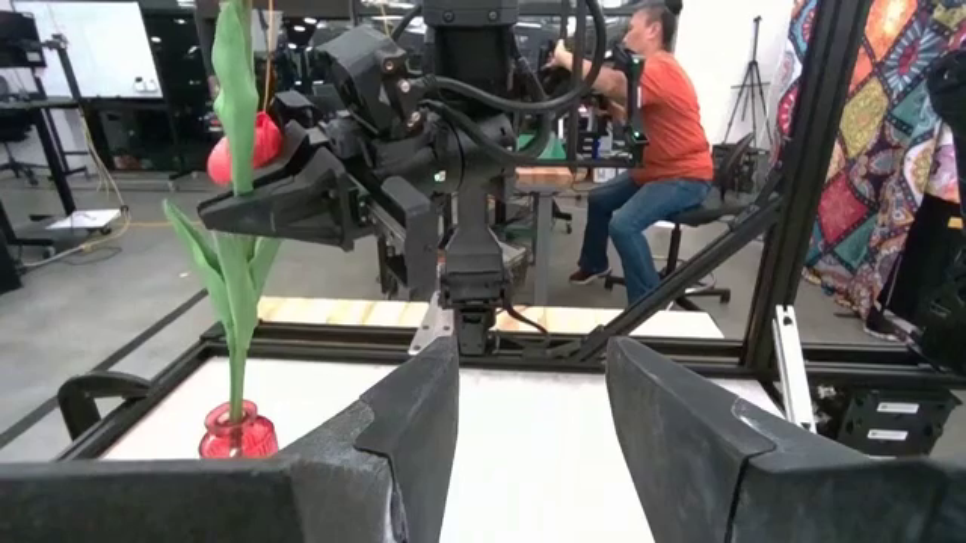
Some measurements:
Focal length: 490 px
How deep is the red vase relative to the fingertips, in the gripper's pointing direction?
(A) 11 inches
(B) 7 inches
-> (B) 7 inches
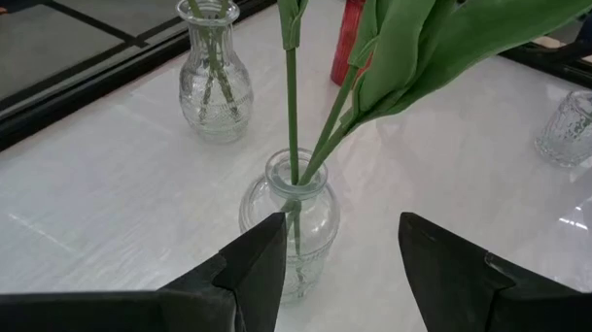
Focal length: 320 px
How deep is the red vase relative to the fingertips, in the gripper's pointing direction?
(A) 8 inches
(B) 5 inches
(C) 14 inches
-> (C) 14 inches
